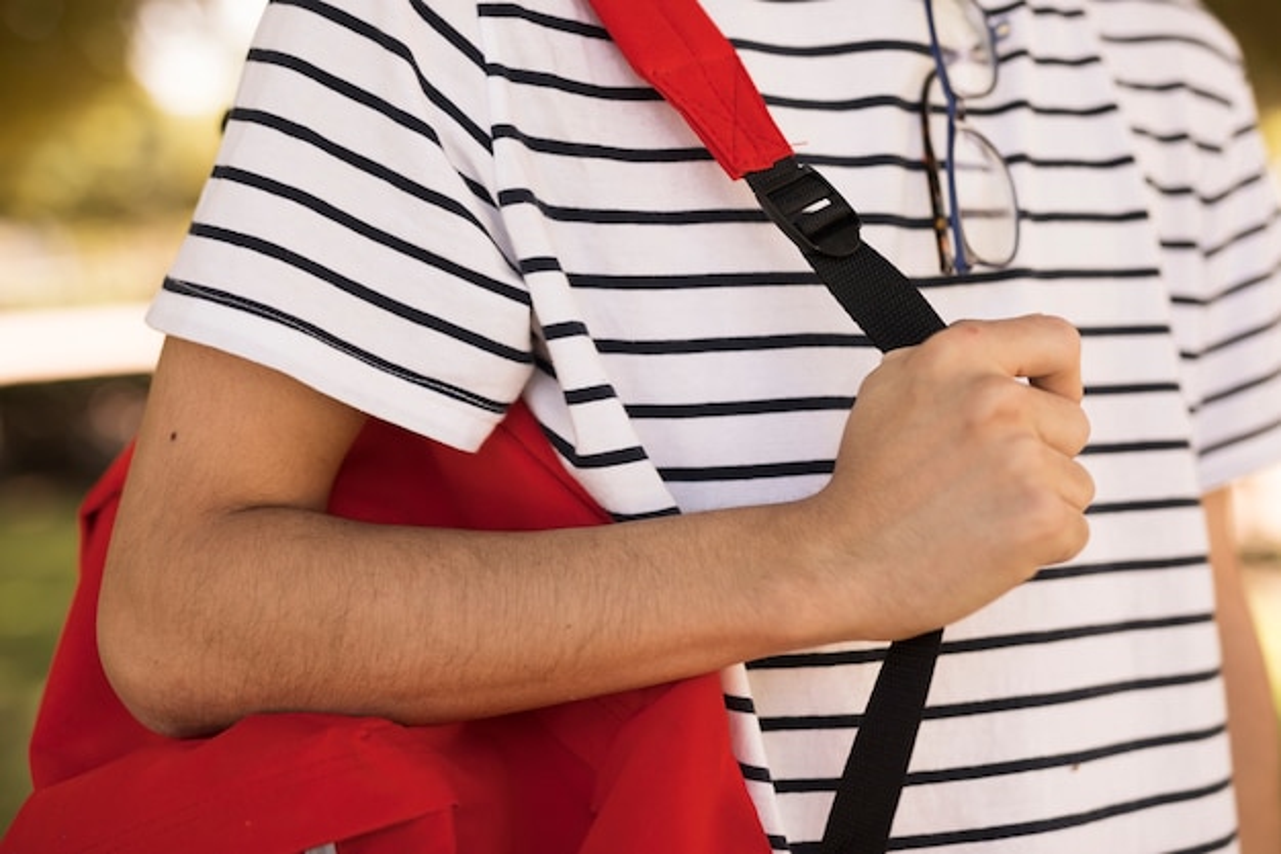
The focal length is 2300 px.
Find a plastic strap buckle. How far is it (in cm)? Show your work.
Position in the image: (807, 209)
Opposite edges: (762, 171), (856, 250)
Span in pixels = √((856 − 762)² + (250 − 171)²) = 123 px
Actual span ≈ 4.3 cm
Distance = focal length × actual span ÷ span in pixels = 2300 × 4.3 ÷ 123 = 80.4 cm
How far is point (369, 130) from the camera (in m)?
0.80
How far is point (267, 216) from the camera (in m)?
0.79
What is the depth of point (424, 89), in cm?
81.3
